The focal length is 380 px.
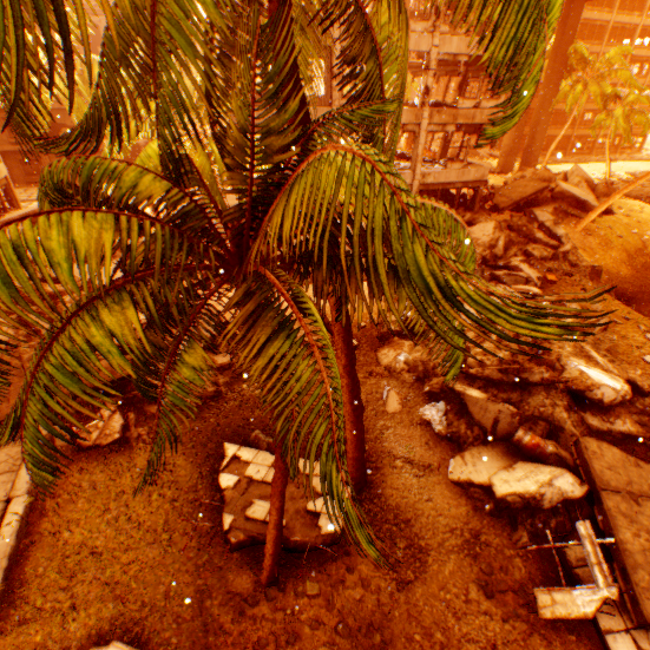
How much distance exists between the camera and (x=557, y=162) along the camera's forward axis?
158 ft

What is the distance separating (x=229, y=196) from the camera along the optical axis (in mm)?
25731

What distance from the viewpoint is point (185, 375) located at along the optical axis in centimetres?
311

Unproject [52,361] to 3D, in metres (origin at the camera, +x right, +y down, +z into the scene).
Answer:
(-1.73, 0.24, 2.45)

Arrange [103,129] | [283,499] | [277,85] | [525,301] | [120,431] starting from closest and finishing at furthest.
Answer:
[525,301] < [277,85] < [103,129] < [283,499] < [120,431]

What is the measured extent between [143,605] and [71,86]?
8501mm

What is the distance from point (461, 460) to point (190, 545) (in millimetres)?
6919

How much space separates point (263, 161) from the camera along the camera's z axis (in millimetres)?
3113

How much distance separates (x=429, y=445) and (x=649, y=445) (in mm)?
6174

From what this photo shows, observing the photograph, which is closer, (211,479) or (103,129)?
(103,129)

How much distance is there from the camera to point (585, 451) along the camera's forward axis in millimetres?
8894

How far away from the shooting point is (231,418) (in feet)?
39.3

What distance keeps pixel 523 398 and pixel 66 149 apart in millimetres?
11471

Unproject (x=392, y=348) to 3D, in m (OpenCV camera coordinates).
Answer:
(2.56, 0.93, 14.12)

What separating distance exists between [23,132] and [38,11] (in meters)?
3.03

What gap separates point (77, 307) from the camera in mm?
3463

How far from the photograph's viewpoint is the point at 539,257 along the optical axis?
18.7 meters

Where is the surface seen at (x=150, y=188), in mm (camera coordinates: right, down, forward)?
(-1319, -1027, 2969)

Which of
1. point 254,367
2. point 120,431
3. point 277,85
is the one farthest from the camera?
point 120,431

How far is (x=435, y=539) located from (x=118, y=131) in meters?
9.30

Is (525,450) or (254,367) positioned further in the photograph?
(525,450)

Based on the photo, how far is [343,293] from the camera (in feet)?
10.7

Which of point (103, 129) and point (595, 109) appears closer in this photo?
point (103, 129)
